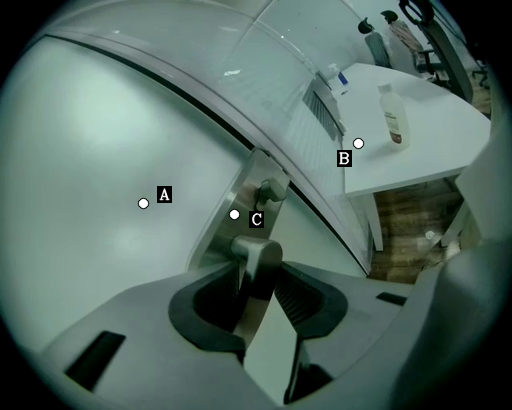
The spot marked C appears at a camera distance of 0.13 meters.
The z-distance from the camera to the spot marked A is 0.10 meters.
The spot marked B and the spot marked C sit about 0.52 meters from each other.
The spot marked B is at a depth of 0.35 meters.
